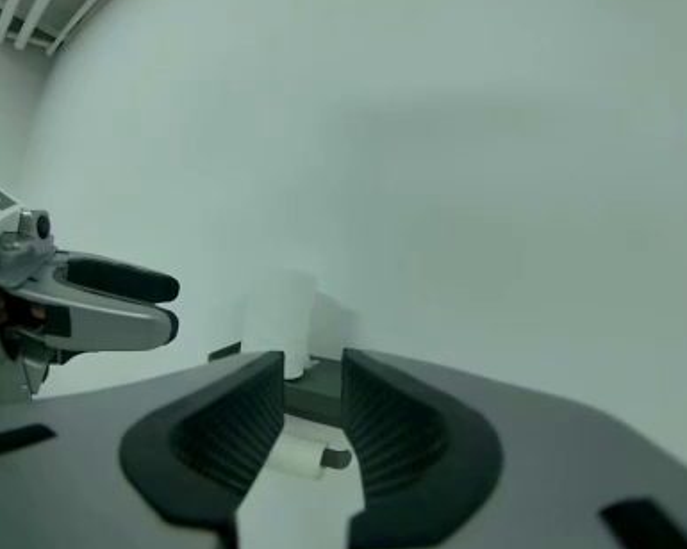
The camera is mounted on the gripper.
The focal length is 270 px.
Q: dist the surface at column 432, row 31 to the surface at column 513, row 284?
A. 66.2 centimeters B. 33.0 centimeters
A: B
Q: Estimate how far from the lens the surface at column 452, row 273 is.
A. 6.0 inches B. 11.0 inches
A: B
